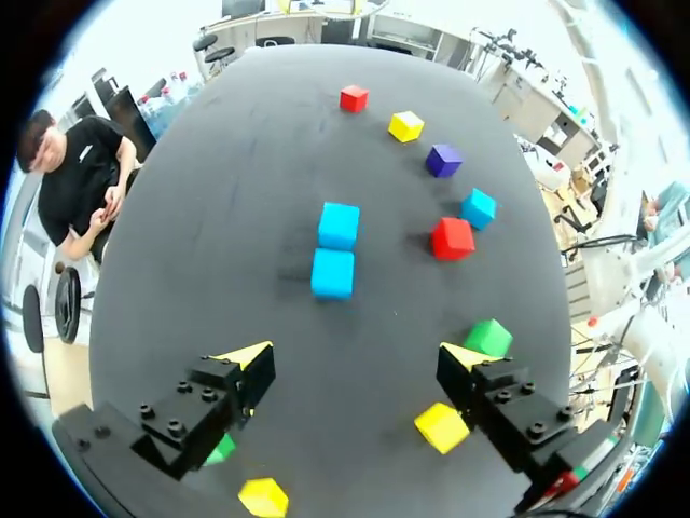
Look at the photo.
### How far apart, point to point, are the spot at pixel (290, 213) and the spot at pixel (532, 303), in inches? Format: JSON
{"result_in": 12}

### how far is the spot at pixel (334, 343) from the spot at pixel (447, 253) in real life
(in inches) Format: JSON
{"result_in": 5}

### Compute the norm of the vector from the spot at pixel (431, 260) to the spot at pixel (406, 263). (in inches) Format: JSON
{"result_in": 1}

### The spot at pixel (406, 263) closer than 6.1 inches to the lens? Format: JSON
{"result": false}

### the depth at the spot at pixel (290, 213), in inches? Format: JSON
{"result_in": 8}

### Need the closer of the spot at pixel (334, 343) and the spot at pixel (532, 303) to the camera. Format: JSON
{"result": "spot at pixel (334, 343)"}

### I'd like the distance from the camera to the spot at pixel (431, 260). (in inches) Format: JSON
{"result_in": 9}

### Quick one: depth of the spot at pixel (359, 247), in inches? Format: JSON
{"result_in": 8}

